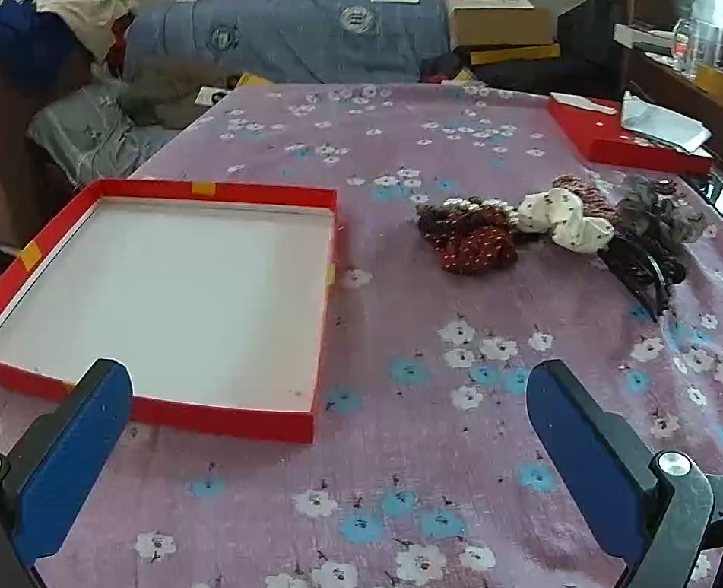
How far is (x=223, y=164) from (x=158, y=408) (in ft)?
1.251

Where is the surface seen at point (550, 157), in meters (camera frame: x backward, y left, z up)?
(-0.595, -0.267, 0.181)

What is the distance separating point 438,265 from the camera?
0.398 meters

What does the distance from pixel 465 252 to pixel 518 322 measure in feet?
0.241

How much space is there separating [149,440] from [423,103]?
694mm

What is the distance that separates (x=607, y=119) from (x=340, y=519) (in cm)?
70.8

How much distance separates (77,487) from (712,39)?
4.232 ft

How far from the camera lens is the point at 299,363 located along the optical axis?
304 millimetres

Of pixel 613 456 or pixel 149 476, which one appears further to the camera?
pixel 149 476

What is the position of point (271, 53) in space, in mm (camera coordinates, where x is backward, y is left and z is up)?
(-1643, 349, 940)

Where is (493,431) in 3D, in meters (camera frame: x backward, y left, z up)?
(-0.270, -0.081, -0.085)

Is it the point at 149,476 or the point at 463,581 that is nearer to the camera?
the point at 463,581

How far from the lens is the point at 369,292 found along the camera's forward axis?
0.369 metres

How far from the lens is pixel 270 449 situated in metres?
0.255

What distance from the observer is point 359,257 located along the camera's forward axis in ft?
1.329

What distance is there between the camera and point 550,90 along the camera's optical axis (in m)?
1.315

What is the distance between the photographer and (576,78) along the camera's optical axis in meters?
1.306

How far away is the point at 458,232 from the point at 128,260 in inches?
11.20

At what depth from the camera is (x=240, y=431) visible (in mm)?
254

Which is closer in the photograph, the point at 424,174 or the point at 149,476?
the point at 149,476

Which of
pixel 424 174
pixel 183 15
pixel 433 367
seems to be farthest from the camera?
pixel 183 15

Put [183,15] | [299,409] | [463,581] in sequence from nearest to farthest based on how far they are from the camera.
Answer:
1. [463,581]
2. [299,409]
3. [183,15]

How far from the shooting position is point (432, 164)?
561mm
